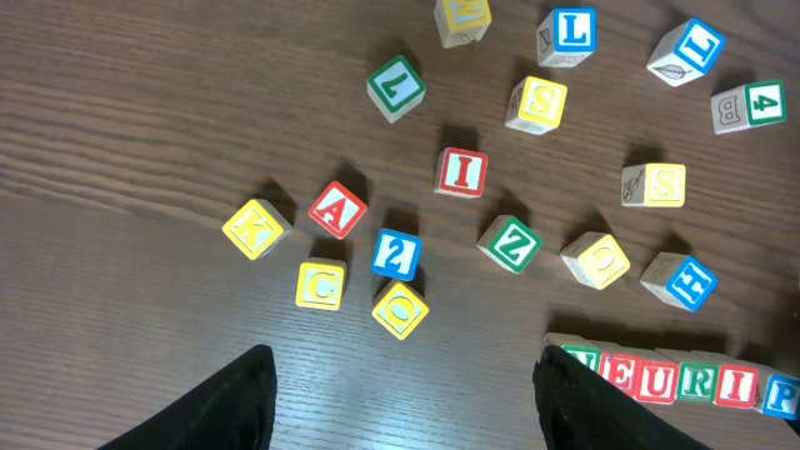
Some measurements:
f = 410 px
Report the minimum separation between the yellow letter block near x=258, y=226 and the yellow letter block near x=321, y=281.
22 millimeters
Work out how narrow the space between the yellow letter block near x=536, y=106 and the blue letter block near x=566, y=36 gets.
20 millimeters
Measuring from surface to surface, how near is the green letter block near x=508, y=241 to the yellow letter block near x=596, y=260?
24 millimeters
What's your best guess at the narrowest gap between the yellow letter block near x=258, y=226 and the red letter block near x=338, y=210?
15 millimeters
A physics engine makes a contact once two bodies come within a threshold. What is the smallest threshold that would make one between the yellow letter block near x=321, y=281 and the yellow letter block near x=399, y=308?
23 millimeters
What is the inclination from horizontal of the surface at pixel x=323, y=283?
1°
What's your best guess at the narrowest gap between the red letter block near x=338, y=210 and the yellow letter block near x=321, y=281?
16 millimeters
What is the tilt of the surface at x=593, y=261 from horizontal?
3°
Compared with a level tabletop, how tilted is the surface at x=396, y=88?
2°
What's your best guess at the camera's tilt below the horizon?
86°
